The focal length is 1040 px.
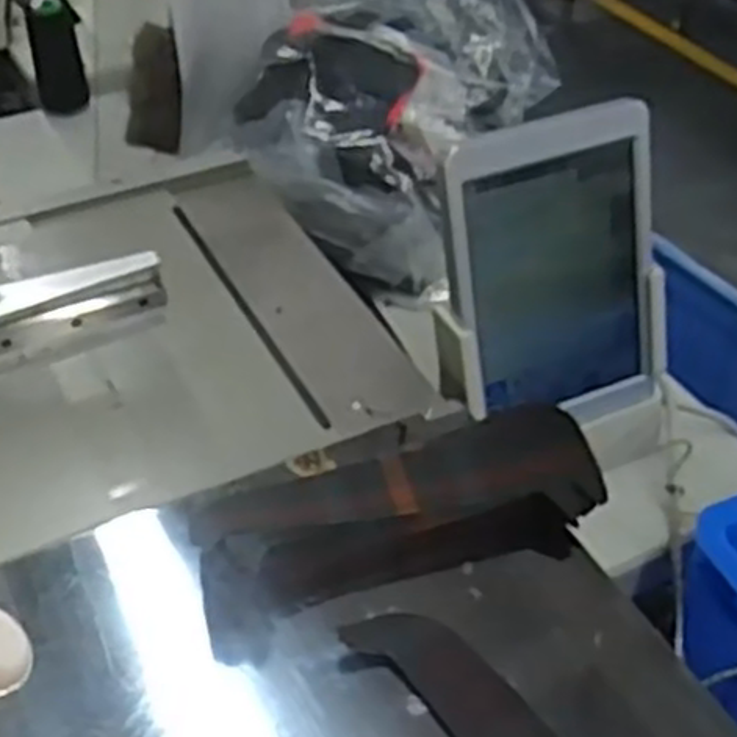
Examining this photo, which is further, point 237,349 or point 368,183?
point 368,183

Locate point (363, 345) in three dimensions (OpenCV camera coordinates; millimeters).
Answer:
(-3, -15, 677)

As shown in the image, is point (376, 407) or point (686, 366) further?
point (686, 366)

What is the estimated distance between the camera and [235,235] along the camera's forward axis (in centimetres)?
76.3

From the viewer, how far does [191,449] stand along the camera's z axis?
0.609 metres

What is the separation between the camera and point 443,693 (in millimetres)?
465

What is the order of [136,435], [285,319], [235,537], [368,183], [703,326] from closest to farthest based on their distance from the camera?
[235,537]
[136,435]
[285,319]
[368,183]
[703,326]

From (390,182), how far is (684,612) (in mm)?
399

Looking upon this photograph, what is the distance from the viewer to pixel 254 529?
1.569 ft

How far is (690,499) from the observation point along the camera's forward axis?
0.700 meters

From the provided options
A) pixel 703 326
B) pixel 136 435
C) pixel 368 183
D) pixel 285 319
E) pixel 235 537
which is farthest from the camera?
pixel 703 326

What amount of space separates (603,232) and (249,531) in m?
0.335

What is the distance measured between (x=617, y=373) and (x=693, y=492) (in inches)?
3.80

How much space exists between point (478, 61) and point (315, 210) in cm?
23.8

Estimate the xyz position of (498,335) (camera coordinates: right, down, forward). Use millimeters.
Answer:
(84, -21, 673)

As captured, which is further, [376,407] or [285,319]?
[285,319]

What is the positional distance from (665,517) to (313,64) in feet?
1.537

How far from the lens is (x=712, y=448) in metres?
0.744

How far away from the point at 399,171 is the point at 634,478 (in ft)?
1.001

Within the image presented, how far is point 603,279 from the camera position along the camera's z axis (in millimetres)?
698

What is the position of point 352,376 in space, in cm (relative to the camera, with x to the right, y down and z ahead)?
(-1.0, 0.5, 65.0)

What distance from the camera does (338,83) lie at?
0.889 m

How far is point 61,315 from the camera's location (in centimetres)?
59.1
